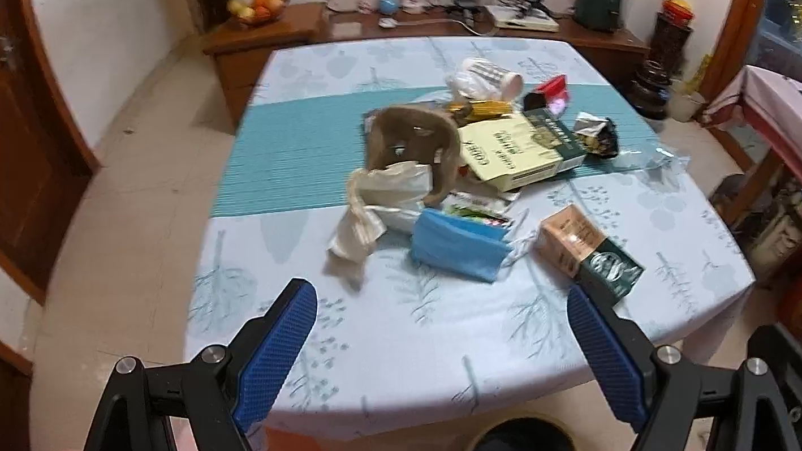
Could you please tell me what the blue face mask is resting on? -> The cloth-covered table
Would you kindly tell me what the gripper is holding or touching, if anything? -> The gripper does not appear to be holding anything.
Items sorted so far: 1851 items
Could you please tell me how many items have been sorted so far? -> 1851 items
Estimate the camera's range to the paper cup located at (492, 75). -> 514mm
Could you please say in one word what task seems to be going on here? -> Tidying
